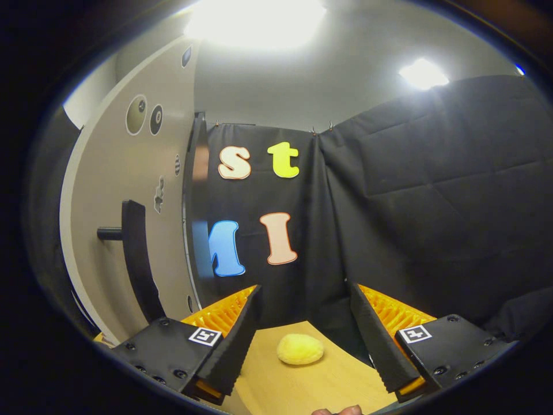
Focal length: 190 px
[request] The point at (381, 334) is how far from the camera? Answer in meters.
[reply] 0.061 meters
[request] Depth-wise, the point at (185, 192) or the point at (211, 253): which comes first?
[reply] the point at (185, 192)
[request] How far is the point at (386, 319) from the point at (303, 286)? Answer in meters.
[reply] 0.927 meters
[request] Checking: how far is the point at (381, 334) from the point at (387, 164)? Answer in meters.
[reply] 0.879 meters
[request] What's the z-distance of the point at (387, 164) from the camera? Answer in meters.
[reply] 0.736 meters
[request] what is distance of the point at (386, 319) to the camera
Answer in meters.
[reply] 0.075 meters
[request] Let me know the depth of the point at (254, 271). Answer in meters.
[reply] 0.855 meters
